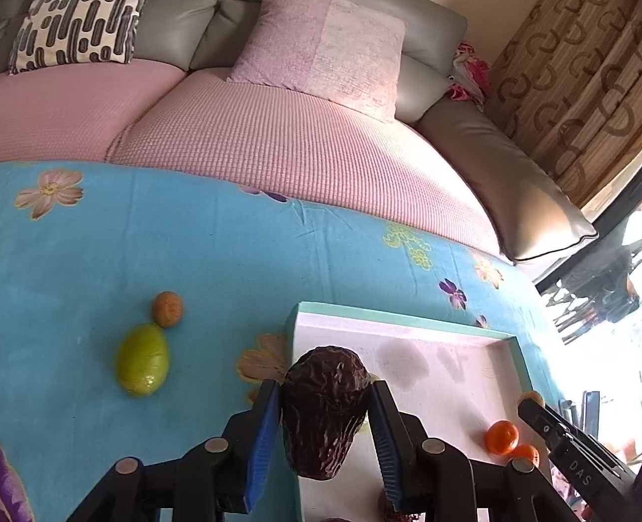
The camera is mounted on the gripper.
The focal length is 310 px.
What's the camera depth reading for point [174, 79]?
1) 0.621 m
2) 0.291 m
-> 1
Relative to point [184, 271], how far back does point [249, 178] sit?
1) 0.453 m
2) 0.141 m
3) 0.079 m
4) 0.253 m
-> 2
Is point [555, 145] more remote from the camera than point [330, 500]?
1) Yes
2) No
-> 1
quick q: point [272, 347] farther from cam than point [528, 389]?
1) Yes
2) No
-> 2
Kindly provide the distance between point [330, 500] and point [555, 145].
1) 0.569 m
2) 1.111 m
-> 2
